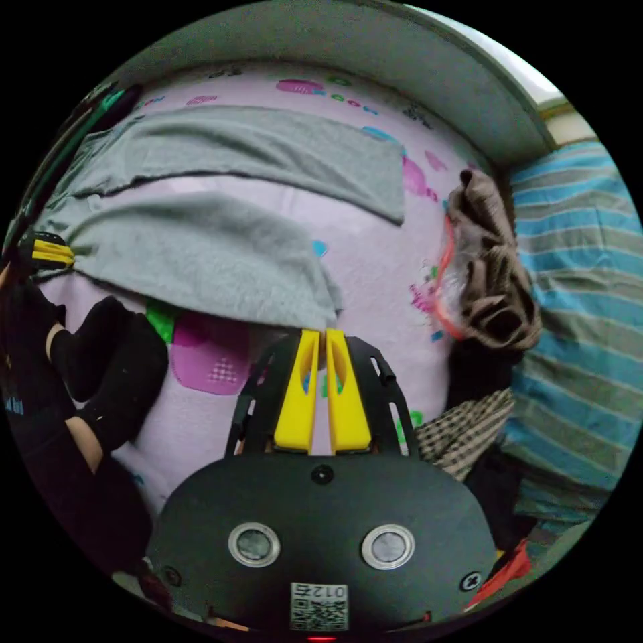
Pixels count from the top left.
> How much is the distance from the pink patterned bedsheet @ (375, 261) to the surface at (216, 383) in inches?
14.4 in
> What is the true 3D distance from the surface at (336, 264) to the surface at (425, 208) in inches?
11.9 in
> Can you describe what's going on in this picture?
A gripper with yellow fingertips reaches toward a grey garment spread out on a pale pink patterned sheet, while a second yellow-tipped gripper is at the garment's other side. Someone wearing black socks is at the left. Other bundled clothes and a blue and grey striped fabric item lie along the right side.
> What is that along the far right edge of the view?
It's a fabric item with blue and grey stripes, possibly a pillow or folded bedding.
